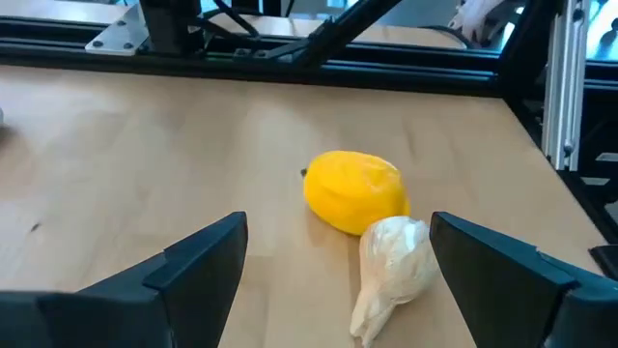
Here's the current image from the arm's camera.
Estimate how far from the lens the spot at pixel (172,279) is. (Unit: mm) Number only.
63
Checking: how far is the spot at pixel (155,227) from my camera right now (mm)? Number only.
202
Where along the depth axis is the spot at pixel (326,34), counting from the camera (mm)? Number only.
304
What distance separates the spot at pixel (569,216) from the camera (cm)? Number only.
23.2
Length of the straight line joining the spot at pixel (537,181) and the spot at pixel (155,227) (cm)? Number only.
29.4
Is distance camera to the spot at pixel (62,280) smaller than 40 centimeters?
yes
